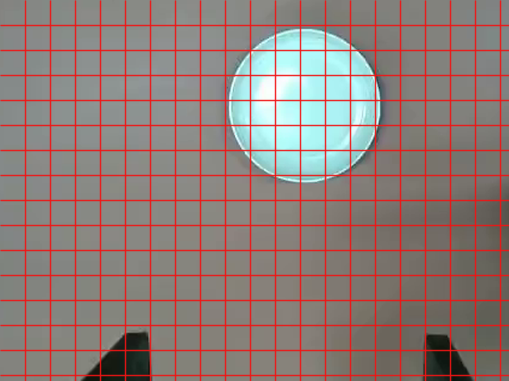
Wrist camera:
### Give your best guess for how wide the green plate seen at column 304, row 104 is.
0.199 m

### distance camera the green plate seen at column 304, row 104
0.634 m

